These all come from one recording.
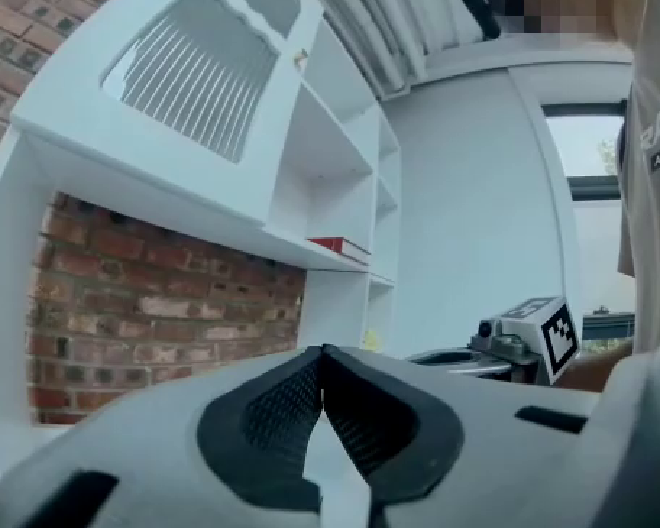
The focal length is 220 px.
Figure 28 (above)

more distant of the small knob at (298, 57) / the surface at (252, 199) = the small knob at (298, 57)
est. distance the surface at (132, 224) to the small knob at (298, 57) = 48.5 cm
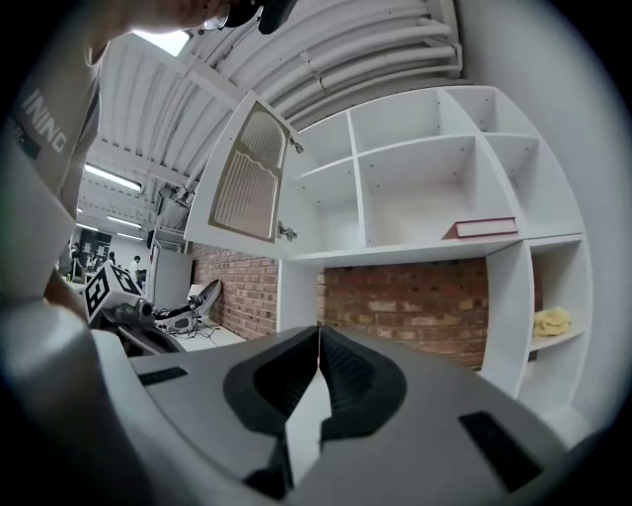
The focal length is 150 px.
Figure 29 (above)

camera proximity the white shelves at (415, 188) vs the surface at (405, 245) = the surface at (405, 245)
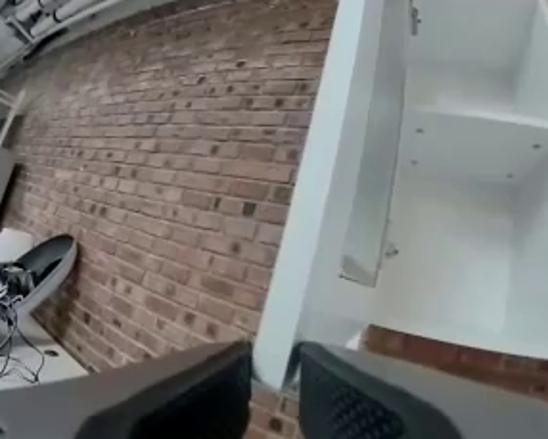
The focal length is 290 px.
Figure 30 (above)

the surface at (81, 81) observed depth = 149.1 cm
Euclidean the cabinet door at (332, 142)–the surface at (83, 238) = 127.7 cm
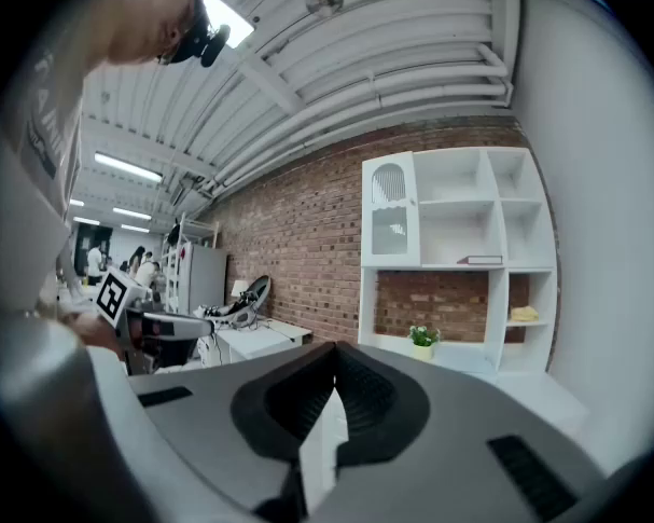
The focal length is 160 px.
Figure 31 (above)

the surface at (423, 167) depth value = 82.4 cm
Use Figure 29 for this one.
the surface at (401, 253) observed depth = 36.0 cm
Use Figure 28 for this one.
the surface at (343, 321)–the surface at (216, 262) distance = 39.7 cm
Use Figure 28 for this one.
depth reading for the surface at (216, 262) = 54.2 cm
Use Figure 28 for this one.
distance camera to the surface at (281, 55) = 26.9 cm
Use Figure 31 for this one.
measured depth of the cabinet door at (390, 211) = 79.9 cm
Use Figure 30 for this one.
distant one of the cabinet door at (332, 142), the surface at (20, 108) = the surface at (20, 108)
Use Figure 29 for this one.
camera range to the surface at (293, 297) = 54.0 cm
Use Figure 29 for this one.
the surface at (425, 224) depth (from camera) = 50.3 cm
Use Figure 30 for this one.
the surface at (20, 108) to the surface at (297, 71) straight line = 240.9 cm
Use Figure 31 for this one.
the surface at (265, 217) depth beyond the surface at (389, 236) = 109.5 cm
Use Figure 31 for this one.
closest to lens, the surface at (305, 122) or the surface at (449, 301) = the surface at (449, 301)
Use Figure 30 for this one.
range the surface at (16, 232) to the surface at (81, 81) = 99.9 cm
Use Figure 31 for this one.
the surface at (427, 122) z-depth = 99.8 cm
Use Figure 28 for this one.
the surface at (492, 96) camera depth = 99.1 cm
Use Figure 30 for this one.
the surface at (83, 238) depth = 109.0 cm
